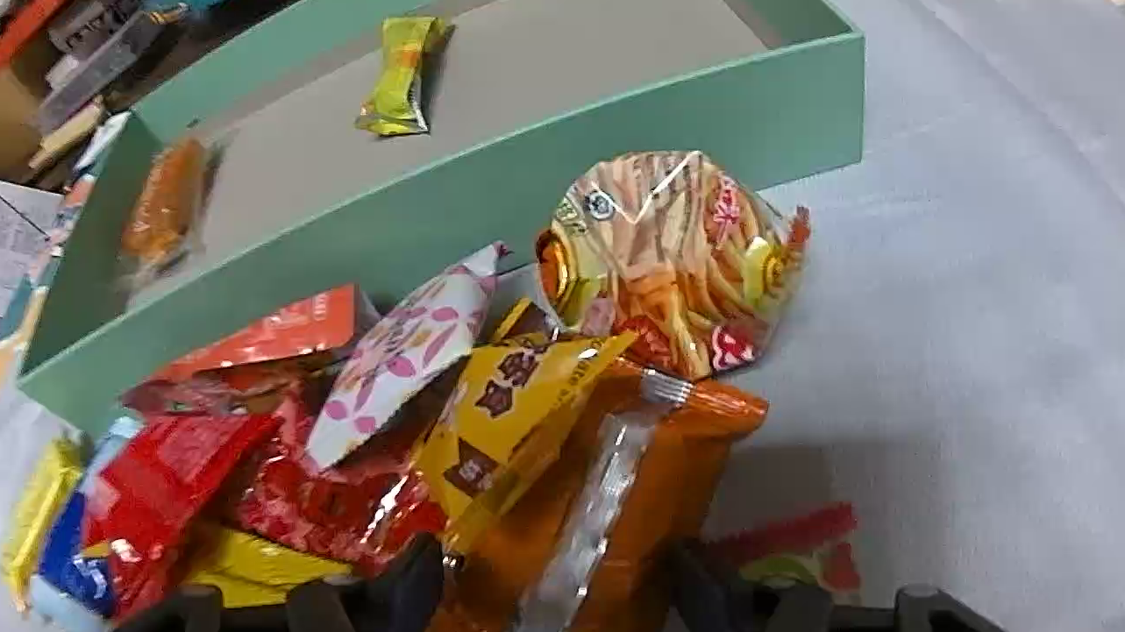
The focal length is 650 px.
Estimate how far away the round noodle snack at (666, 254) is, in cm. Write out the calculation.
True size ≈ 6.3 cm
Endpoints: (562, 198), (778, 316)
Apparent size = √((778 - 562)² + (316 - 198)²) = 246 px
Distance = focal length · true size / apparent size = 650 · 6.3 / 246 = 16.6 cm
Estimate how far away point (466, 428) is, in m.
0.146
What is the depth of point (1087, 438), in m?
0.146
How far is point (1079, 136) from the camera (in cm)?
19.1
